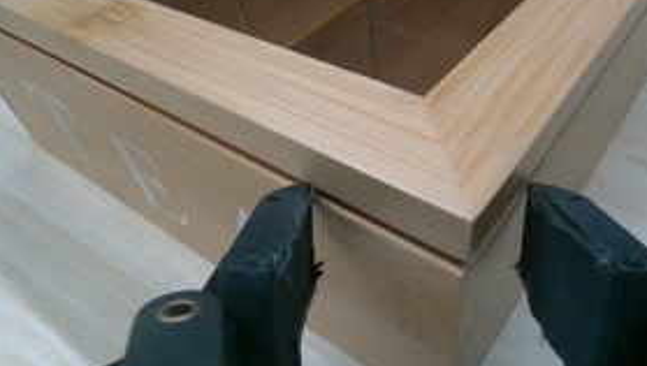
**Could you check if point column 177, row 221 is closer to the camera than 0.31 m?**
Yes.

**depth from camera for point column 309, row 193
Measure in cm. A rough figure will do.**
9 cm.

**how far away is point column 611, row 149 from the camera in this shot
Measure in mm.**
203 mm.

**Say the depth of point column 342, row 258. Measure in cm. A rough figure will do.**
10 cm.

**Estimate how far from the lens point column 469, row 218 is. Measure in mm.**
70 mm.

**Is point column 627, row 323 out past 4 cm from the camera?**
Yes.

